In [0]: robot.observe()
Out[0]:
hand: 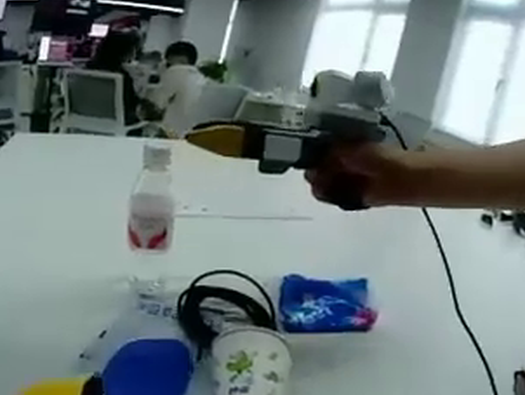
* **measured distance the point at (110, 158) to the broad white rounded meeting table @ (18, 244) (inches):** 18.6
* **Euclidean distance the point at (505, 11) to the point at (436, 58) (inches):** 30.5
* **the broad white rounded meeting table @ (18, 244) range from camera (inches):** 17.6
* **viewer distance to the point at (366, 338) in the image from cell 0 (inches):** 16.5
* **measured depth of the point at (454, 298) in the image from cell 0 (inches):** 21.8
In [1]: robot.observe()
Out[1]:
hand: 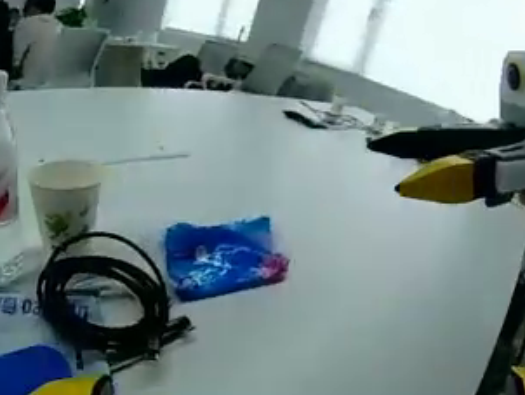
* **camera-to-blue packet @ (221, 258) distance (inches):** 14.4
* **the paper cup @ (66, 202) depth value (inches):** 11.3
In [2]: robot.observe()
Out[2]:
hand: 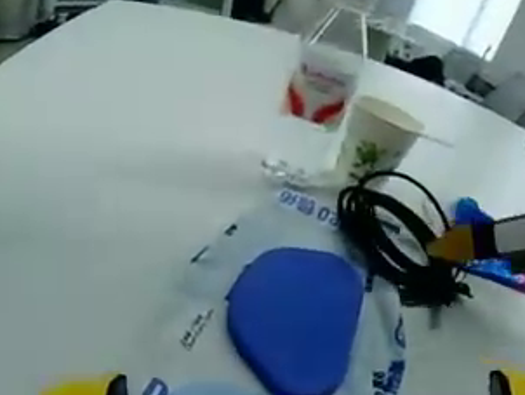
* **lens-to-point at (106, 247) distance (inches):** 8.2
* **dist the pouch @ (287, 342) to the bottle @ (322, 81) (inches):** 7.3
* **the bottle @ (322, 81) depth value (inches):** 10.4
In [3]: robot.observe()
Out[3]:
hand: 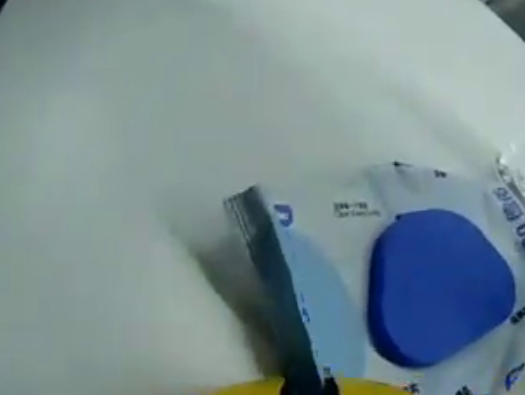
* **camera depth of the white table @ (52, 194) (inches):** 5.1
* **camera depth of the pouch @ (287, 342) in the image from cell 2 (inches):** 6.9
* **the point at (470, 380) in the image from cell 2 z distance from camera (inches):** 7.6
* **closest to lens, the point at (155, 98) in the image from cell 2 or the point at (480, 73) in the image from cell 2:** point at (155, 98) in the image from cell 2
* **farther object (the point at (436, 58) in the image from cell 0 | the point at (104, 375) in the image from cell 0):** point at (436, 58) in the image from cell 0
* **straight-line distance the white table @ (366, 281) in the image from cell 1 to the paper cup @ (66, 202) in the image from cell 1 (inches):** 13.1
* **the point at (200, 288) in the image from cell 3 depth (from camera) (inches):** 5.2
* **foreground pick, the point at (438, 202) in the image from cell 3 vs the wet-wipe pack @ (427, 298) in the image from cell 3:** wet-wipe pack @ (427, 298) in the image from cell 3
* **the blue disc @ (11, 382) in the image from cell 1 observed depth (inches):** 6.9
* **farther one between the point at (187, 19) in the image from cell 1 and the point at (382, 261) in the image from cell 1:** point at (187, 19) in the image from cell 1
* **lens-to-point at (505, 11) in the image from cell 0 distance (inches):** 86.4
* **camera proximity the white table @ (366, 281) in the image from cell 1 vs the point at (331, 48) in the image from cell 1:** white table @ (366, 281) in the image from cell 1
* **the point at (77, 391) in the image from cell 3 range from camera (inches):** 3.8
